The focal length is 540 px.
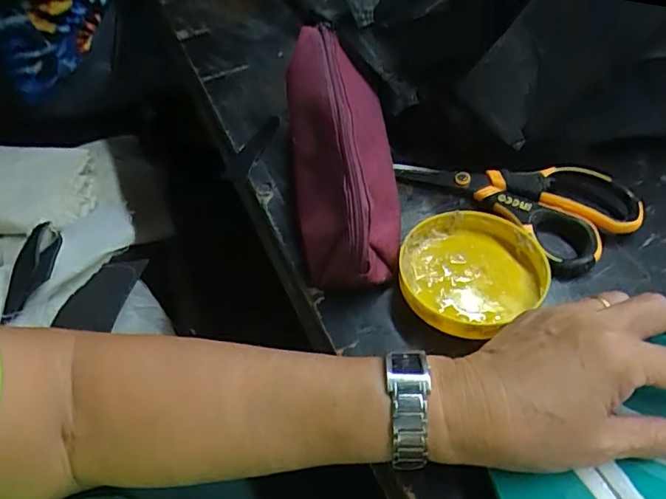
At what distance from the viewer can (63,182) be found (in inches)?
29.53

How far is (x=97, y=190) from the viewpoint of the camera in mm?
780

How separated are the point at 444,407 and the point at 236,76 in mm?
409

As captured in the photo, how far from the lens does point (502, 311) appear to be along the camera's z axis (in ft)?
1.118

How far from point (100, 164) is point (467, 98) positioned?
63.0cm

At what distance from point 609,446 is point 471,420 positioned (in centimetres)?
6.4

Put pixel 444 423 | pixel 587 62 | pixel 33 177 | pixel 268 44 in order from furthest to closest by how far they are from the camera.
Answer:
pixel 33 177 → pixel 268 44 → pixel 587 62 → pixel 444 423

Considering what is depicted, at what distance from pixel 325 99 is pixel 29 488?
0.925 ft

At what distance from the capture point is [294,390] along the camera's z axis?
27.7 cm

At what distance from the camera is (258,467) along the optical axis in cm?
27.8

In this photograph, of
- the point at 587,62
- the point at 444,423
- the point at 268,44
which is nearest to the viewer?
the point at 444,423

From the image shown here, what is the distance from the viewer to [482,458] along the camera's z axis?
10.06 inches

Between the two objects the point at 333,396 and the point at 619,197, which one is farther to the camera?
the point at 619,197

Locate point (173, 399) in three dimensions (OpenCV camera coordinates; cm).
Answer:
(-8.1, 7.6, 27.2)

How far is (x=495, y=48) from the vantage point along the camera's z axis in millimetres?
345

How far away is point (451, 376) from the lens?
272 mm

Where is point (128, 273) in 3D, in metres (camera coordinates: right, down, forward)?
(-0.209, 0.025, 0.553)

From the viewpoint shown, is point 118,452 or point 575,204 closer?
point 118,452

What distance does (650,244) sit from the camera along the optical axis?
1.213ft

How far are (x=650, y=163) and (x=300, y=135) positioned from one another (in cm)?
26.2

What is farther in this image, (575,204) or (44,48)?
(44,48)

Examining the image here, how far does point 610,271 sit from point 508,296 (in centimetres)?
7.8

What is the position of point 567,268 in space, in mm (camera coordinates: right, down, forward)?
(155, 12, 357)
